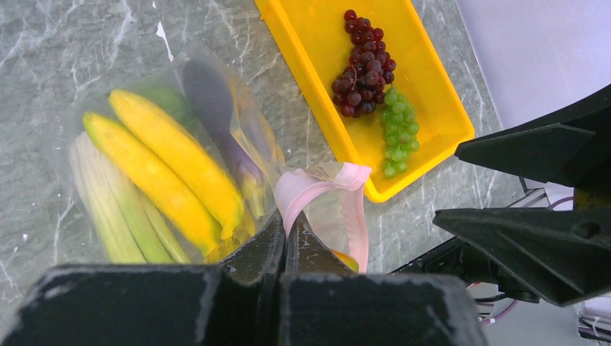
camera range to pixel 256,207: 28 cm
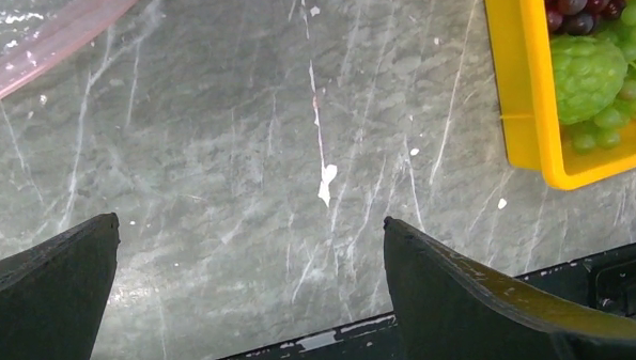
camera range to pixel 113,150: 31 cm
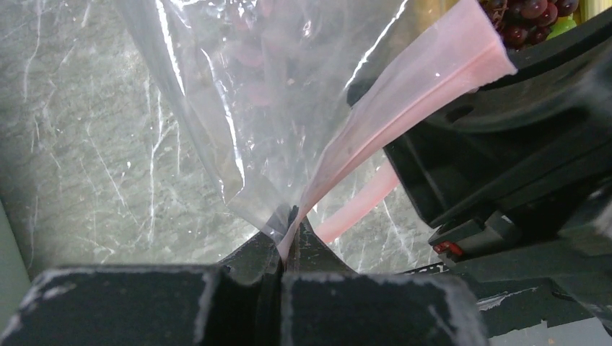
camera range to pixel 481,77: 10 cm
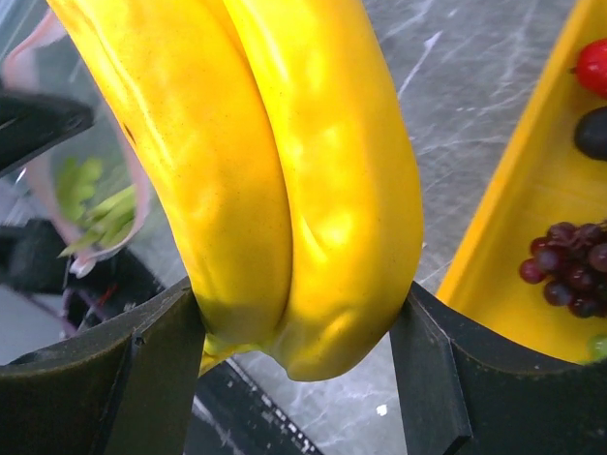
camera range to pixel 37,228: 49 cm
